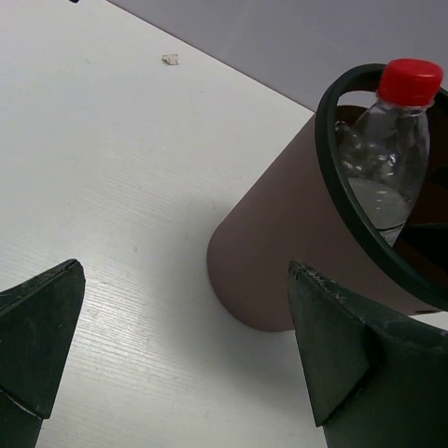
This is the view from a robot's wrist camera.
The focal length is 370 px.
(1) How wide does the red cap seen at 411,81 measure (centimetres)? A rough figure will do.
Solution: 3 cm.
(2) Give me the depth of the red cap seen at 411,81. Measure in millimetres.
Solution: 207 mm.
